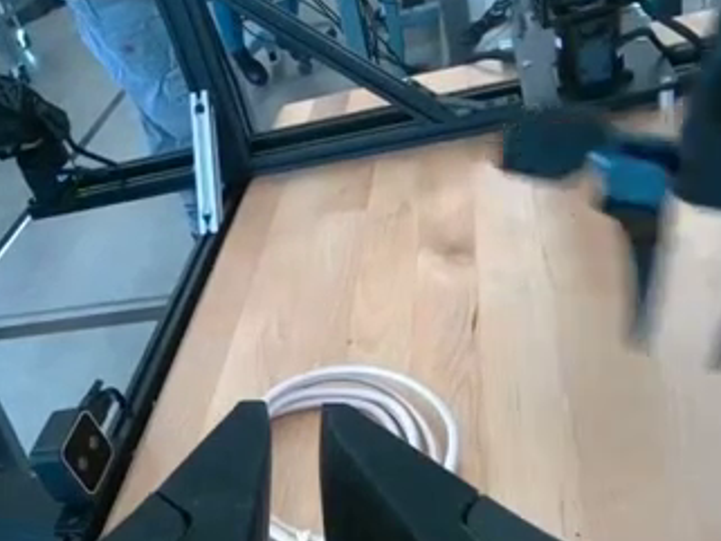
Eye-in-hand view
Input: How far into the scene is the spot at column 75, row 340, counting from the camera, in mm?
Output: 2125 millimetres.
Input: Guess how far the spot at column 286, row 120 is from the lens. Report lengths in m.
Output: 0.891 metres.
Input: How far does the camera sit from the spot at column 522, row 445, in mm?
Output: 429 millimetres.
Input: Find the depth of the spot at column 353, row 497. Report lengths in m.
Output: 0.087 metres.
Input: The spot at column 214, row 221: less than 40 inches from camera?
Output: Yes.
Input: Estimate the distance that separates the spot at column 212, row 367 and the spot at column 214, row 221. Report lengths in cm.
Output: 21.8 centimetres.
